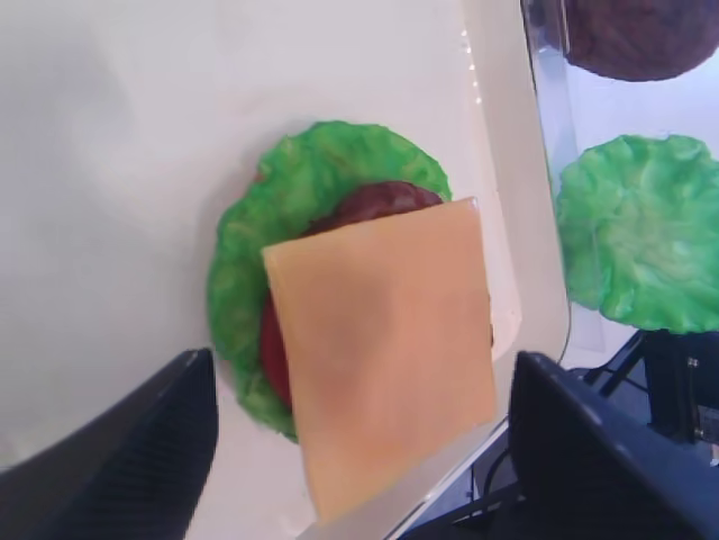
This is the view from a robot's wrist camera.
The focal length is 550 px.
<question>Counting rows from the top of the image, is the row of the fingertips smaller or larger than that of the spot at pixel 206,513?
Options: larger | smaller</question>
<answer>smaller</answer>
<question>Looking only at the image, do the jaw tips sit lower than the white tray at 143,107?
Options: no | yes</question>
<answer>yes</answer>
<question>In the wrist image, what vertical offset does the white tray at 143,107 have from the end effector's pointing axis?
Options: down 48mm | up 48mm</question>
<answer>up 48mm</answer>
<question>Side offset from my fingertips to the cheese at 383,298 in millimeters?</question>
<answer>Right 6mm</answer>
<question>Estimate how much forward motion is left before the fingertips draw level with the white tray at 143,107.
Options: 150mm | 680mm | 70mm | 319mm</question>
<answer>70mm</answer>
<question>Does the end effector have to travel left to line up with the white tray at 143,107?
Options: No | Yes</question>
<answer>Yes</answer>
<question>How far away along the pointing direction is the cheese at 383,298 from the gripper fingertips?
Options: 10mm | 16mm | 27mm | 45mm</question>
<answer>45mm</answer>
